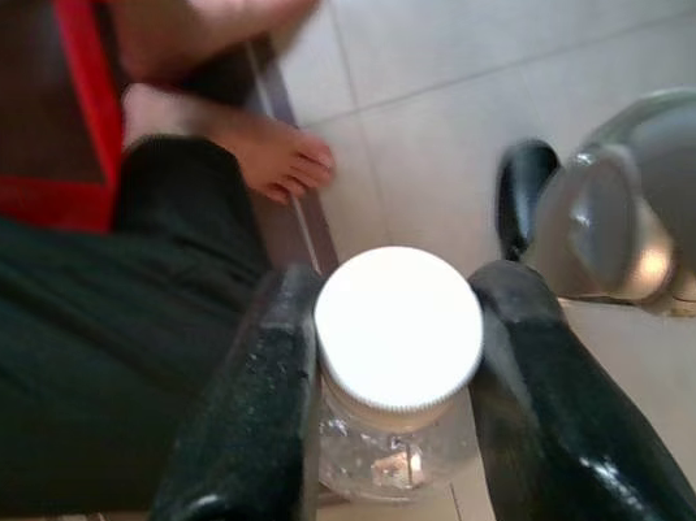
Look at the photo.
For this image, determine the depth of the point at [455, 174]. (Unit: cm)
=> The point at [455, 174] sits about 62.1cm away.
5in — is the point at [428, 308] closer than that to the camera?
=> yep
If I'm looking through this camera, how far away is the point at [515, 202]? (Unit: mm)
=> 593mm, roughly.
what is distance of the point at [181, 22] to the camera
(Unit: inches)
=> Maybe 21.6in.
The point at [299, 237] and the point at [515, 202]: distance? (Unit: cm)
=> Approximately 26.6cm.
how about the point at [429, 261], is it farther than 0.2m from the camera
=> nope
